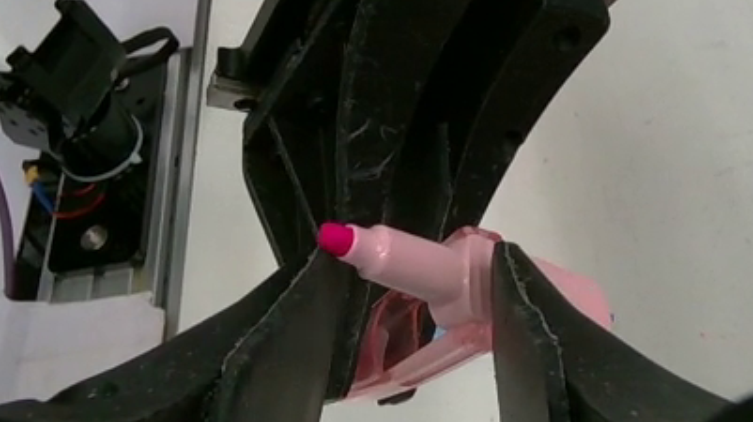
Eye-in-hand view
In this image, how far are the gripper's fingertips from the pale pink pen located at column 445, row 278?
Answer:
About 0.9 centimeters.
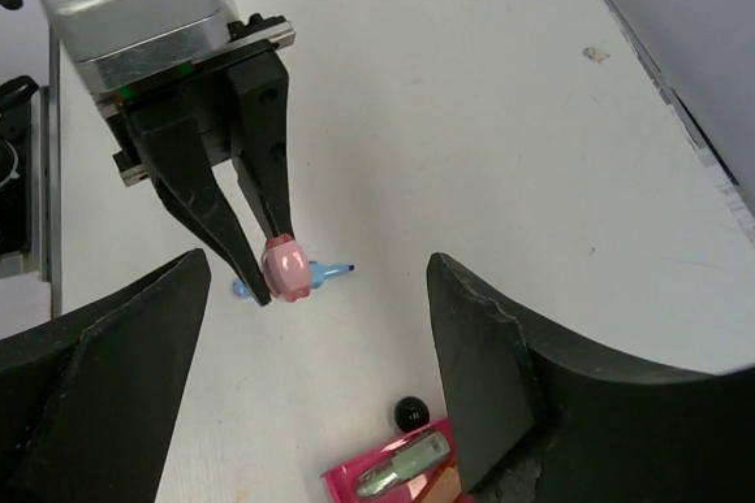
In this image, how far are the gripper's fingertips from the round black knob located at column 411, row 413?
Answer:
About 31.9 centimeters.
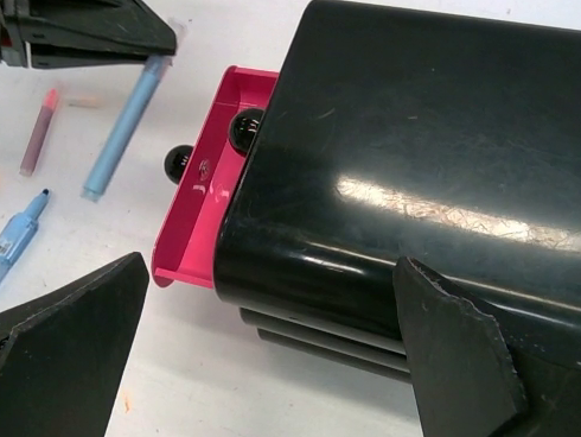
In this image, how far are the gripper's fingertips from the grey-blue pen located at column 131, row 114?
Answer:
About 15.7 centimeters.
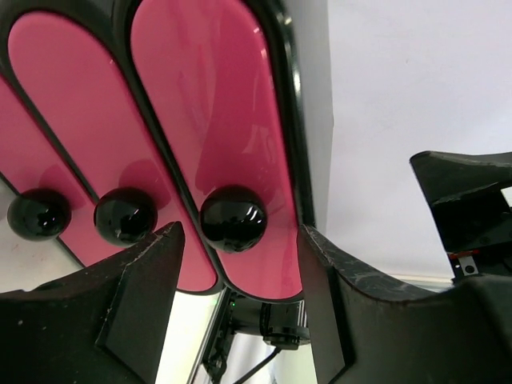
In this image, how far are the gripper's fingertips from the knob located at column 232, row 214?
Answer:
About 2.0 centimeters.
